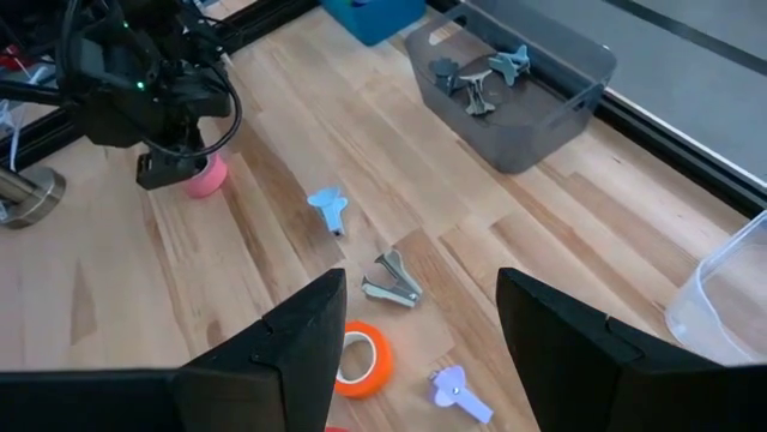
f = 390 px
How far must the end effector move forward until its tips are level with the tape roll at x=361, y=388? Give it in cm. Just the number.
15.3

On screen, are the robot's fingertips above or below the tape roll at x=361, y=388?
Above.

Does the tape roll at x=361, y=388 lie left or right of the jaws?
left

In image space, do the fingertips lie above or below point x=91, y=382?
Above.

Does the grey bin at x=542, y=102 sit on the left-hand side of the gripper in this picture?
No.

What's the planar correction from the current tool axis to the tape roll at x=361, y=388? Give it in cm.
left by 3.5; down by 18.6

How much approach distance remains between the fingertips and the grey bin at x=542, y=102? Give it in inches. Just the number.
15.3

